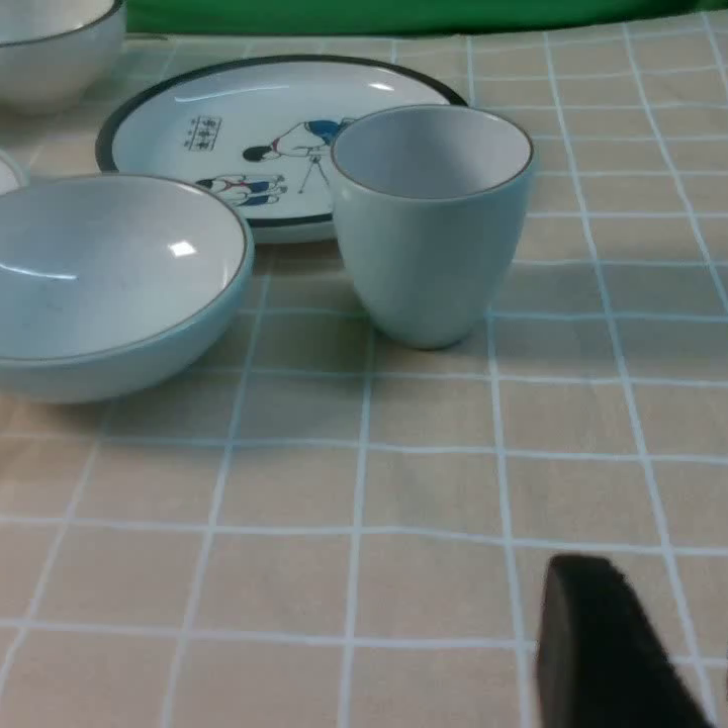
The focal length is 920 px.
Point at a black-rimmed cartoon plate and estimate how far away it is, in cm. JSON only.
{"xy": [241, 131], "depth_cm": 50.5}
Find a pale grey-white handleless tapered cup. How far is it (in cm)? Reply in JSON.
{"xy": [429, 222], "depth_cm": 31.1}
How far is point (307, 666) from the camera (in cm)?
26.4
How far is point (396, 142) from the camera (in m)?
0.360
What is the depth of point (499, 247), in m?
0.330
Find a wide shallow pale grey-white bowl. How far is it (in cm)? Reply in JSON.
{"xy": [78, 283], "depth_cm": 39.6}
